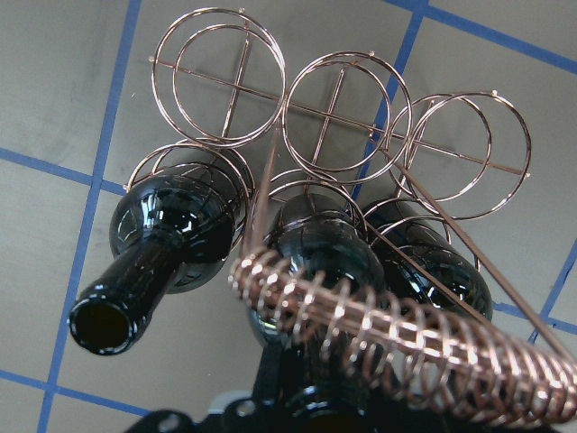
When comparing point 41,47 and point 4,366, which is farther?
point 4,366

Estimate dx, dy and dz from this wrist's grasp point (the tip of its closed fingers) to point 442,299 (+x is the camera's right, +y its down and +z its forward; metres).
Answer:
(0.078, -0.008, 0.091)

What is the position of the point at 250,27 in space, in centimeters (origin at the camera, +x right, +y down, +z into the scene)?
(-3.8, -16.2, 36.1)

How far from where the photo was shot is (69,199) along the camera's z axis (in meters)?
0.399

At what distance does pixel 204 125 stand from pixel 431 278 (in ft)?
0.795

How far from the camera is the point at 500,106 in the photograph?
1.254ft

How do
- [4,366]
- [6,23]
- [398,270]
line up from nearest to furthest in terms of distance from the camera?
[398,270] < [6,23] < [4,366]

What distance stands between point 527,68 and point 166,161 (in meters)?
0.337

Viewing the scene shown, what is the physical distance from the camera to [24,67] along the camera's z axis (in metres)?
0.368

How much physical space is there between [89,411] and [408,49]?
500 millimetres

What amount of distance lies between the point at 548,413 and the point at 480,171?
337 mm

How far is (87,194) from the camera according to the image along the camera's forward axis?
0.398 m

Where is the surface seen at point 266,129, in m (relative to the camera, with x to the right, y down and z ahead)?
(-0.024, -0.075, 0.372)

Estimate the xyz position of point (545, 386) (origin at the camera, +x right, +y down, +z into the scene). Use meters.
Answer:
(0.056, 0.039, 0.093)

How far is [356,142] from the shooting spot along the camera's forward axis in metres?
0.388

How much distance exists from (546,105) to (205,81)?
31.3 centimetres

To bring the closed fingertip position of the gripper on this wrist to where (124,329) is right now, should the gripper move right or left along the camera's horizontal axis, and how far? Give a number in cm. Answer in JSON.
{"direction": "left", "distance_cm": 7.3}

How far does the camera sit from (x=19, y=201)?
0.399m

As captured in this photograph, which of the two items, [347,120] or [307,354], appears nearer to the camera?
[307,354]

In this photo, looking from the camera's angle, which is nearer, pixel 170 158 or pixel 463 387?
pixel 463 387

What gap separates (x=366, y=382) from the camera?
119mm

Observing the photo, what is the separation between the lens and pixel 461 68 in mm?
373

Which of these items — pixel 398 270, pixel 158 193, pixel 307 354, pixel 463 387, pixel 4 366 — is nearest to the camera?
pixel 463 387

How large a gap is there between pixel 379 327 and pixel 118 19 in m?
0.364

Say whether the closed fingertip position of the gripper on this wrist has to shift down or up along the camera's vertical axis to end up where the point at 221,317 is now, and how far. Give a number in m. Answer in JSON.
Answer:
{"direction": "down", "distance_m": 0.048}

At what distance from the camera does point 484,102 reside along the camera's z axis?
381mm

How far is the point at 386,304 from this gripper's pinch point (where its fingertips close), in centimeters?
5.0
